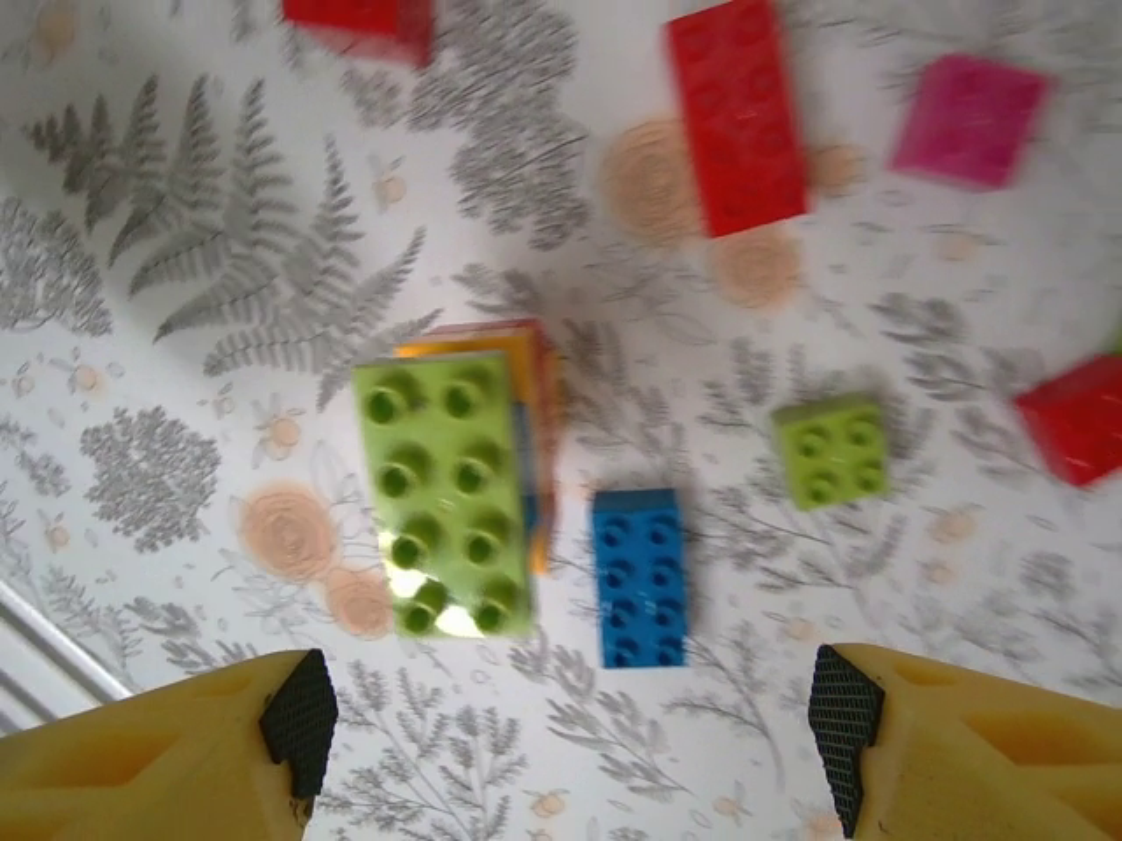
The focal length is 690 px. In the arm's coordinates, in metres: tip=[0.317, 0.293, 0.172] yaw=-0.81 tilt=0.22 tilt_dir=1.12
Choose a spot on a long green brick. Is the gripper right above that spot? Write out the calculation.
Long green brick: at (444, 493)
Spot straight below the gripper: (601, 415)
Offset right in the image ~ -0.031 m
Offset up in the image ~ 0.007 m, ignoring height (the point only appears below the landing spot because of the viewpoint)
Image right, in the arm's axes = (cos(yaw), sin(yaw)) = (cos(-0.81), sin(-0.81)) = (0.689, -0.724)
Image up, in the arm's axes = (-sin(yaw), cos(yaw)) = (0.724, 0.689)
Move = offset right * image right + offset up * image up = -0.031 * (0.689, -0.724) + 0.007 * (0.724, 0.689) = (-0.016, 0.027) m
New position = tip + move = (0.317, 0.293) + (-0.016, 0.027) = (0.301, 0.320) m
Length of the move = sqrt((-0.016)**2 + 0.027**2) = 0.031 m
Lined up (within 0.02 m)? 0.031 >= 0.02, so no
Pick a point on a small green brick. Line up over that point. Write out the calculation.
Small green brick: at (828, 447)
Spot straight below the gripper: (601, 415)
Offset right in the image ~ 0.075 m
Offset up in the image ~ -0.007 m
Image right, in the arm's axes = (cos(yaw), sin(yaw)) = (cos(-0.81), sin(-0.81)) = (0.689, -0.724)
Image up, in the arm's axes = (-sin(yaw), cos(yaw)) = (0.724, 0.689)
Move = offset right * image right + offset up * image up = 0.075 * (0.689, -0.724) + (-0.007) * (0.724, 0.689) = (0.047, -0.059) m
New position = tip + move = (0.317, 0.293) + (0.047, -0.059) = (0.364, 0.234) m
Length of the move = sqrt(0.047**2 + (-0.059)**2) = 0.075 m
Lined up to begin with (within 0.02 m)? 0.075 >= 0.02, so no
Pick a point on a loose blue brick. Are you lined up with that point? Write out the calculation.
Loose blue brick: at (637, 575)
Spot straight below the gripper: (601, 415)
Offset right in the image ~ 0.013 m
Offset up in the image ~ -0.055 m
Image right, in the arm's axes = (cos(yaw), sin(yaw)) = (cos(-0.81), sin(-0.81)) = (0.689, -0.724)
Image up, in the arm's axes = (-sin(yaw), cos(yaw)) = (0.724, 0.689)
Move = offset right * image right + offset up * image up = 0.013 * (0.689, -0.724) + (-0.055) * (0.724, 0.689) = (-0.031, -0.047) m
New position = tip + move = (0.317, 0.293) + (-0.031, -0.047) = (0.286, 0.246) m
Length of the move = sqrt((-0.031)**2 + (-0.047)**2) = 0.056 m
Lined up (within 0.02 m)? 0.056 >= 0.02, so no
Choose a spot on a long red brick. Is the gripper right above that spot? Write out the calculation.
Long red brick: at (735, 114)
Spot straight below the gripper: (601, 415)
Offset right in the image ~ 0.041 m
Offset up in the image ~ 0.096 m
Image right, in the arm's axes = (cos(yaw), sin(yaw)) = (cos(-0.81), sin(-0.81)) = (0.689, -0.724)
Image up, in the arm's axes = (-sin(yaw), cos(yaw)) = (0.724, 0.689)
Move = offset right * image right + offset up * image up = 0.041 * (0.689, -0.724) + 0.096 * (0.724, 0.689) = (0.098, 0.036) m
New position = tip + move = (0.317, 0.293) + (0.098, 0.036) = (0.415, 0.329) m
Length of the move = sqrt(0.098**2 + 0.036**2) = 0.104 m
Lined up (within 0.02 m)? 0.104 >= 0.02, so no
